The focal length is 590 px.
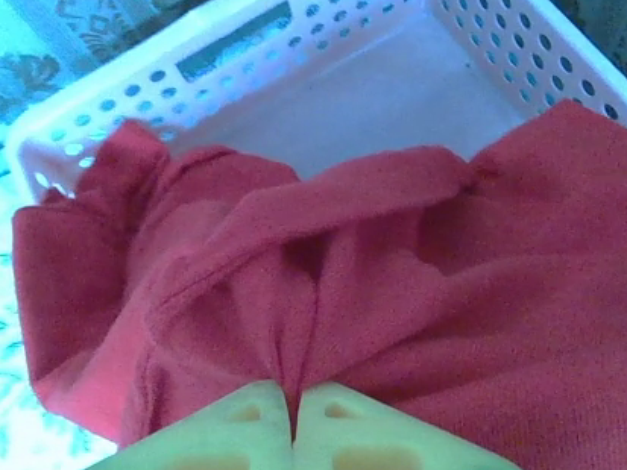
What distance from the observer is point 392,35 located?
1.162ft

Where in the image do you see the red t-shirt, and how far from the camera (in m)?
(431, 278), 0.108 m

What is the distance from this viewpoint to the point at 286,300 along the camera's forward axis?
4.01 inches

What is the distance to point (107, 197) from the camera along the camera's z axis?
280 millimetres

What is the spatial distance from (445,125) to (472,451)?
0.280 m

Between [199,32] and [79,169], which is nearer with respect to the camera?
[199,32]

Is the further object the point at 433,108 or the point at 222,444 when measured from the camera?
the point at 433,108

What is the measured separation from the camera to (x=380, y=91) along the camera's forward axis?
0.347 metres

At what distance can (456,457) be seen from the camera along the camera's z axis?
2.77 inches

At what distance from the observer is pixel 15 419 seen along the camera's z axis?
1.065 ft

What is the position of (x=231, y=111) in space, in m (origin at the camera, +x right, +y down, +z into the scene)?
(-0.049, -0.073, 0.345)

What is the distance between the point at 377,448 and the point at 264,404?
0.018 metres

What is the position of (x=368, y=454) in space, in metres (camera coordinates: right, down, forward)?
(0.007, 0.026, 0.074)

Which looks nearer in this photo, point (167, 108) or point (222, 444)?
point (222, 444)

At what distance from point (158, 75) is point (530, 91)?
0.191 m

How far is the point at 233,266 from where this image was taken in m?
0.105

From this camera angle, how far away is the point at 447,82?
339 millimetres

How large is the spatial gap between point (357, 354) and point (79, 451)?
272 mm
